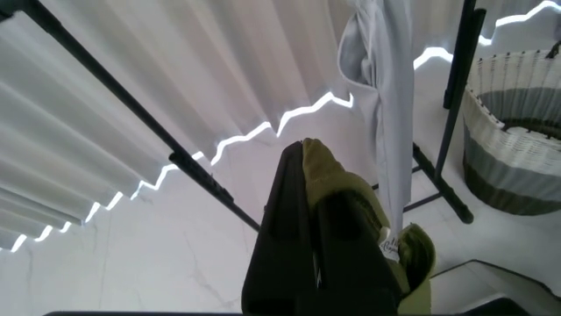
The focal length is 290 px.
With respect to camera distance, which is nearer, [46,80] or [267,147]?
[46,80]

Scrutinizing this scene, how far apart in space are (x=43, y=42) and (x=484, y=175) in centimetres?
158.8

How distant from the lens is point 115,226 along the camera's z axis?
1577 mm

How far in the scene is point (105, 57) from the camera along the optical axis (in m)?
1.079

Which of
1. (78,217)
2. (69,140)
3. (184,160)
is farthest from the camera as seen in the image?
(78,217)

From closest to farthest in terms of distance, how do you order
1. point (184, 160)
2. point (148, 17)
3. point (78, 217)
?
point (184, 160) < point (148, 17) < point (78, 217)

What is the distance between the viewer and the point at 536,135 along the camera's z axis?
0.702 m

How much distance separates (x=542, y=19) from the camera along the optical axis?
4.733ft

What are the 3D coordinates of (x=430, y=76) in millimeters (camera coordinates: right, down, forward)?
(777, -423, 1453)

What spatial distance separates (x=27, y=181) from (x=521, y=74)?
2090 millimetres

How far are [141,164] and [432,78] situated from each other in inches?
63.08

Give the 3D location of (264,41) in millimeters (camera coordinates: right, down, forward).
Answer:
(-62, -500, 1212)

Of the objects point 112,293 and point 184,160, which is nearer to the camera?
point 184,160

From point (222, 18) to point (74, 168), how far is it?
41.23 inches

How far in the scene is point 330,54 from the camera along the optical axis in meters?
1.340

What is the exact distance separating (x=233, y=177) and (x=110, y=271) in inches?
30.50

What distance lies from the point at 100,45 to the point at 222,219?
88.3cm

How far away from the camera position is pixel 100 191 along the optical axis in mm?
1595

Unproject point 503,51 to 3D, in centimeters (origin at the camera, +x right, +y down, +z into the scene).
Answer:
(114.8, -55.3, 144.6)

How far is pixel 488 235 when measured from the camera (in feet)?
3.338

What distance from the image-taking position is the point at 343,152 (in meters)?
1.393

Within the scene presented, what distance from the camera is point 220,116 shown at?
58.66 inches

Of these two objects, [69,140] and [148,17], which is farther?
[69,140]
